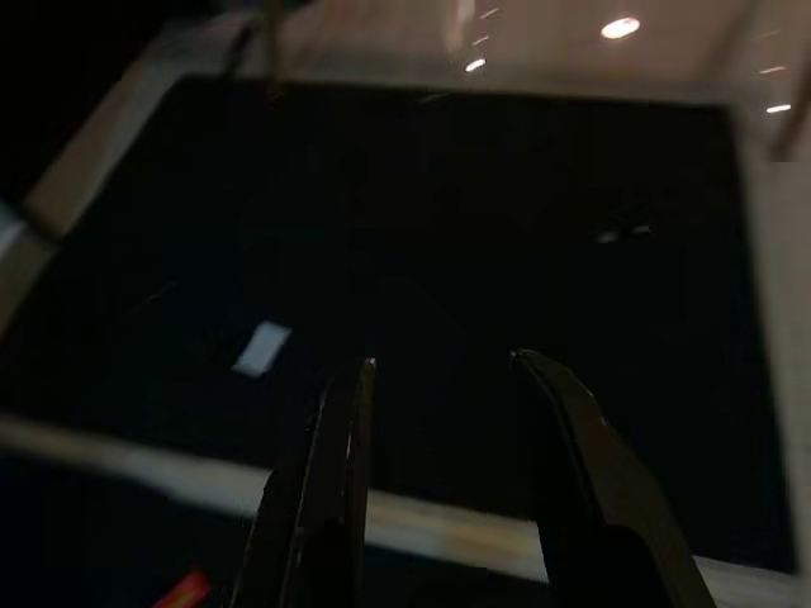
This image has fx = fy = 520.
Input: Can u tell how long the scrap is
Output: around 9.5 centimetres
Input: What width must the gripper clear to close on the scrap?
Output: around 5.7 centimetres
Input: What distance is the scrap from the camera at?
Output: around 84.8 centimetres
